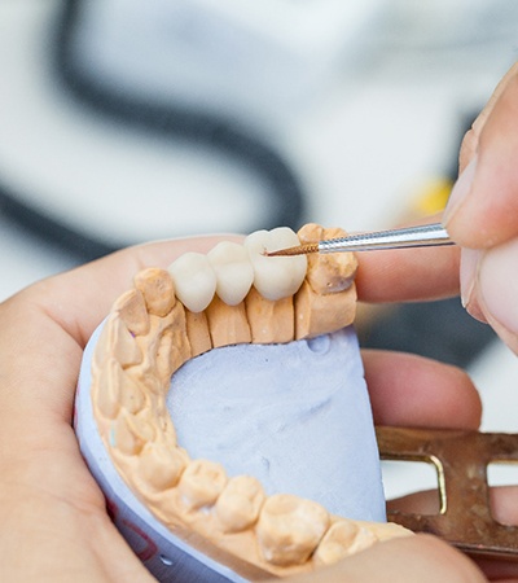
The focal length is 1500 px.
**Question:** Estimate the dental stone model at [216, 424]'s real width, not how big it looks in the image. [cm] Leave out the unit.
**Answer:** 6.0

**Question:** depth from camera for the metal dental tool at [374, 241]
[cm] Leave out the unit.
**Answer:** 26.2

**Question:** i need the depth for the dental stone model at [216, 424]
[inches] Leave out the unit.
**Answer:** 10.6

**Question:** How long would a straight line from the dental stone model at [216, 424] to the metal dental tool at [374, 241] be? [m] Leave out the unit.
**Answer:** 0.043

